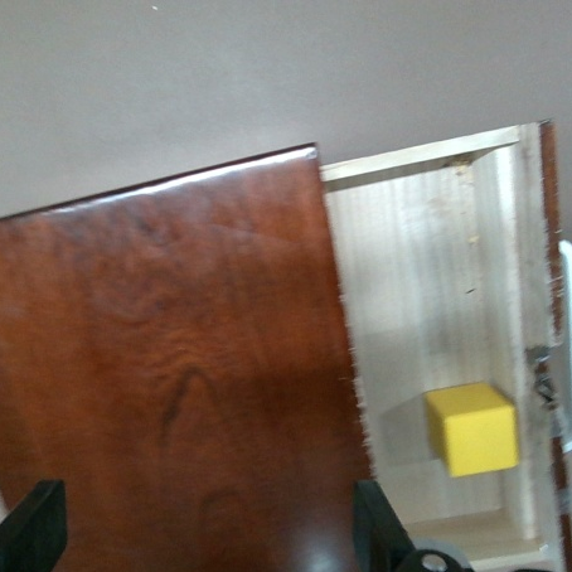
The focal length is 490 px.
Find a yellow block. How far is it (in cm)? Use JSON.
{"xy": [470, 418], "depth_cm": 35.1}
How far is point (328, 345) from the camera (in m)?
0.29
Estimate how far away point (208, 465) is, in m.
0.32
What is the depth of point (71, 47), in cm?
45.4
